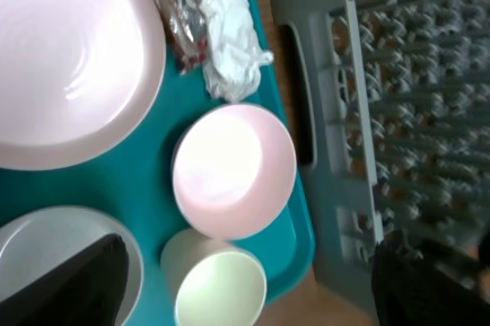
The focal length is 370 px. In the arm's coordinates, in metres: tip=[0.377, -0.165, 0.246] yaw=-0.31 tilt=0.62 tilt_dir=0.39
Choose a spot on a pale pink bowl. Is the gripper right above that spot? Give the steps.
Pale pink bowl: pixel (234, 164)
Where the gripper would land: (115, 145)
Error right in the image ~ 0.116 m
Error up in the image ~ -0.027 m
Image right, in the arm's axes = (cos(yaw), sin(yaw)) = (cos(-0.31), sin(-0.31)) = (0.952, -0.305)
Image up, in the arm's axes = (-sin(yaw), cos(yaw)) = (0.305, 0.952)
Move = error right * image right + error up * image up = 0.116 * (0.952, -0.305) + (-0.027) * (0.305, 0.952) = (0.102, -0.061) m
New position = tip + move = (0.377, -0.165) + (0.102, -0.061) = (0.479, -0.226) m
Length of the move = sqrt(0.102**2 + (-0.061)**2) = 0.119 m
Lined up (within 0.02 m)? 0.119 >= 0.02, so no
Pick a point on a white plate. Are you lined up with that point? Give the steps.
White plate: pixel (28, 38)
Where the gripper would land: (115, 145)
Error right in the image ~ -0.059 m
Error up in the image ~ 0.083 m
Image right, in the arm's axes = (cos(yaw), sin(yaw)) = (cos(-0.31), sin(-0.31)) = (0.952, -0.305)
Image up, in the arm's axes = (-sin(yaw), cos(yaw)) = (0.305, 0.952)
Move = error right * image right + error up * image up = -0.059 * (0.952, -0.305) + 0.083 * (0.305, 0.952) = (-0.031, 0.097) m
New position = tip + move = (0.377, -0.165) + (-0.031, 0.097) = (0.346, -0.068) m
Length of the move = sqrt((-0.031)**2 + 0.097**2) = 0.102 m
Lined up (within 0.02 m)? 0.102 >= 0.02, so no
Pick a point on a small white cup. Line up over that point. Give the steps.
Small white cup: pixel (221, 297)
Where the gripper would land: (115, 145)
Error right in the image ~ 0.085 m
Error up in the image ~ -0.139 m
Image right, in the arm's axes = (cos(yaw), sin(yaw)) = (cos(-0.31), sin(-0.31)) = (0.952, -0.305)
Image up, in the arm's axes = (-sin(yaw), cos(yaw)) = (0.305, 0.952)
Move = error right * image right + error up * image up = 0.085 * (0.952, -0.305) + (-0.139) * (0.305, 0.952) = (0.039, -0.158) m
New position = tip + move = (0.377, -0.165) + (0.039, -0.158) = (0.416, -0.323) m
Length of the move = sqrt(0.039**2 + (-0.158)**2) = 0.163 m
Lined up before moving (within 0.02 m)? 0.163 >= 0.02, so no
